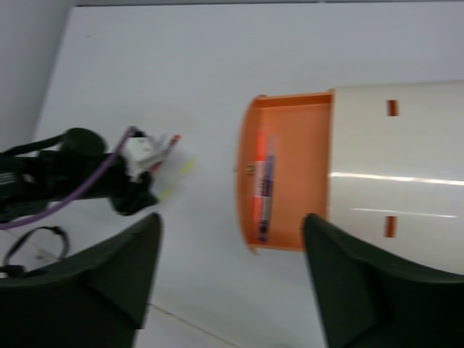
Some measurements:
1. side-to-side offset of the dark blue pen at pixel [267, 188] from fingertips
The horizontal offset in the image from the tool tip to the dark blue pen at pixel [267, 188] is 4.4 cm to the right.
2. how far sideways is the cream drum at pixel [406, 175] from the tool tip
The sideways correction needed to align the end effector with the cream drum at pixel [406, 175] is 15.5 cm to the right.
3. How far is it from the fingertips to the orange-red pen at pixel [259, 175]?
From the fingertips, the distance to the orange-red pen at pixel [259, 175] comes to 23.2 cm.
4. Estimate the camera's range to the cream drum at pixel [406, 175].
The z-distance from the camera to the cream drum at pixel [406, 175] is 25.3 cm.
